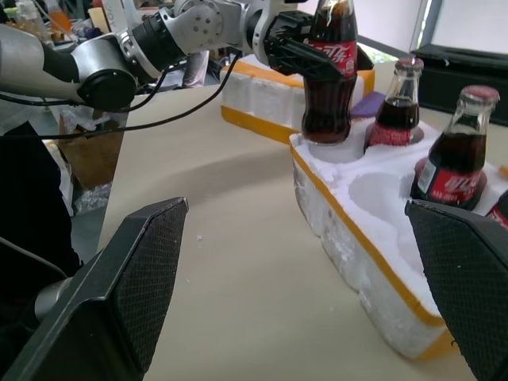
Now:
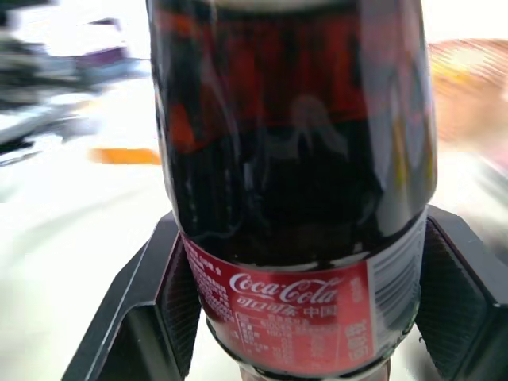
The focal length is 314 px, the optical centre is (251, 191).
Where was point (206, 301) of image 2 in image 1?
on the gripper
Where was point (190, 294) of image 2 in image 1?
on the gripper
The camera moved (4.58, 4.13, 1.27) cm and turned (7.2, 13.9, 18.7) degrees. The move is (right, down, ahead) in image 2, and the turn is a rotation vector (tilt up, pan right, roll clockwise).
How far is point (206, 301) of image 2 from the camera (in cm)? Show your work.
In image 1: it moves with the camera, so can't triangulate
Depth by eye: about 6.4 cm
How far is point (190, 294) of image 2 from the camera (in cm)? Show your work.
In image 1: it moves with the camera, so can't triangulate
Depth by eye: about 6.9 cm
